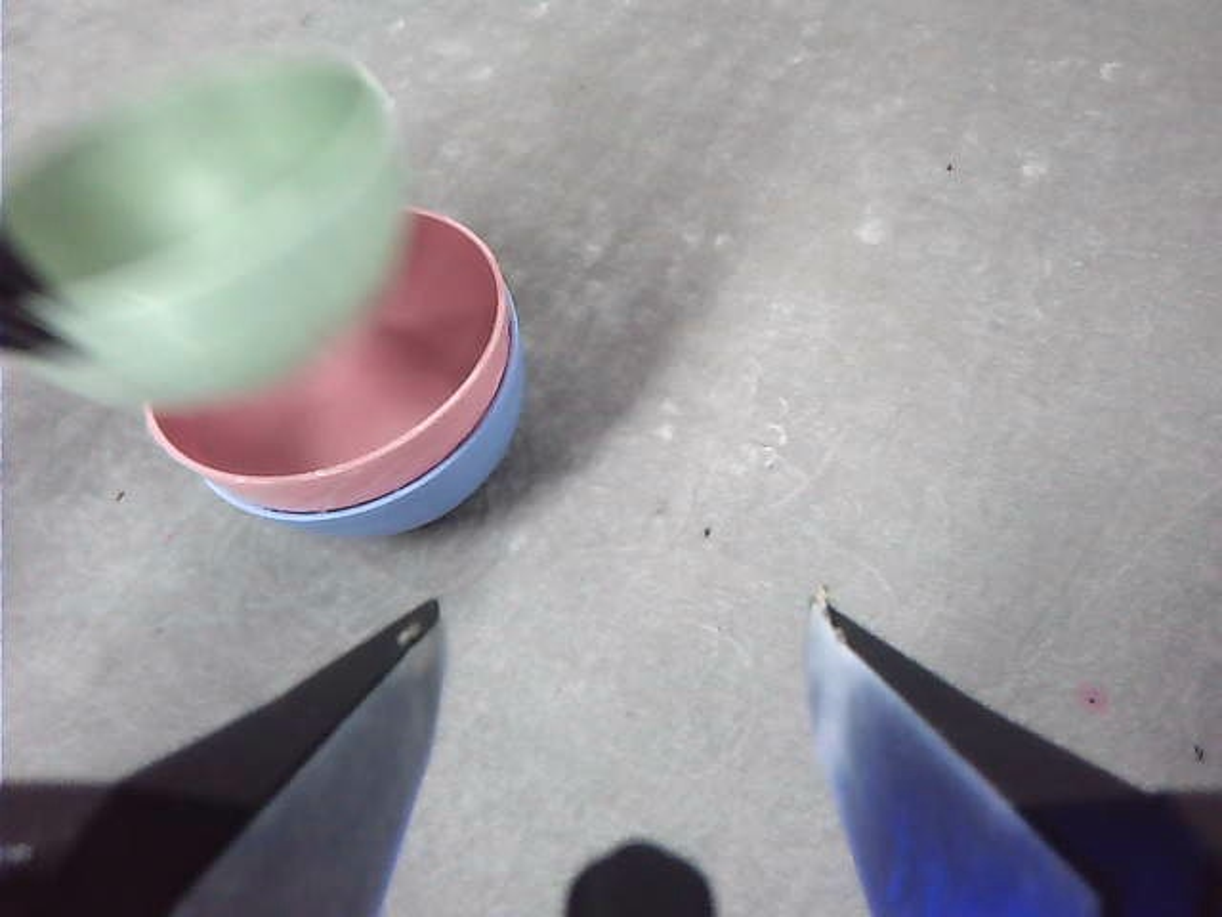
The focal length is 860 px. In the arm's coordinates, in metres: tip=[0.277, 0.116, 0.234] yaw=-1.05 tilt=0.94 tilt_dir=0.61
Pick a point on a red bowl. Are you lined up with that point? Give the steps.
Red bowl: pixel (371, 411)
Spot straight below the gripper: (695, 844)
Gap right in the image: about -0.152 m
Gap up in the image: about 0.197 m
Image right, in the arm's axes = (cos(yaw), sin(yaw)) = (cos(-1.05), sin(-1.05)) = (0.498, -0.867)
Image up, in the arm's axes = (-sin(yaw), cos(yaw)) = (0.867, 0.498)
Move = gap right * image right + gap up * image up = -0.152 * (0.498, -0.867) + 0.197 * (0.867, 0.498) = (0.095, 0.230) m
Goal = tip + move = (0.277, 0.116) + (0.095, 0.230) = (0.372, 0.346) m
Length of the move = sqrt(0.095^2 + 0.230^2) = 0.249 m
Lined up (within 0.02 m)? 0.249 >= 0.02, so no
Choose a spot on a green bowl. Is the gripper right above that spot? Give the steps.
Green bowl: pixel (201, 220)
Spot straight below the gripper: (695, 844)
Gap right in the image: about -0.182 m
Gap up in the image: about 0.213 m
Image right, in the arm's axes = (cos(yaw), sin(yaw)) = (cos(-1.05), sin(-1.05)) = (0.498, -0.867)
Image up, in the arm's axes = (-sin(yaw), cos(yaw)) = (0.867, 0.498)
Move = gap right * image right + gap up * image up = -0.182 * (0.498, -0.867) + 0.213 * (0.867, 0.498) = (0.094, 0.264) m
Goal = tip + move = (0.277, 0.116) + (0.094, 0.264) = (0.371, 0.380) m
Length of the move = sqrt(0.094^2 + 0.264^2) = 0.280 m
Lined up (within 0.02 m)? 0.280 >= 0.02, so no
